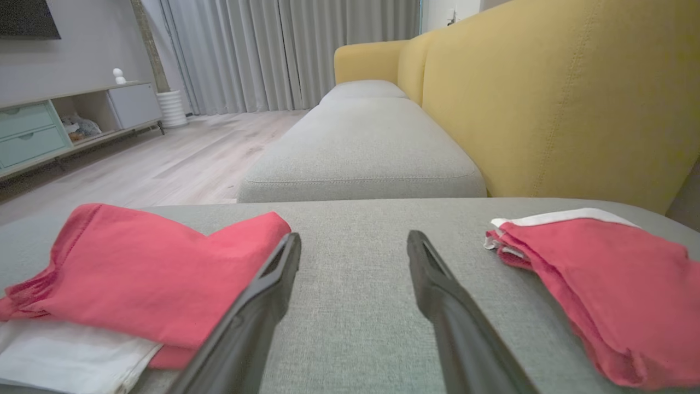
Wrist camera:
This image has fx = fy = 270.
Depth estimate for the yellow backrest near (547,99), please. Roughly 17.4 in.
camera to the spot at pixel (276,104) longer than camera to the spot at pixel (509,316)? Yes
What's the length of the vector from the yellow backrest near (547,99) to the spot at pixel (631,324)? I'd say 16.6 in.
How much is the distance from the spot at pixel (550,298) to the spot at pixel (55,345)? Somewhere around 15.1 in.
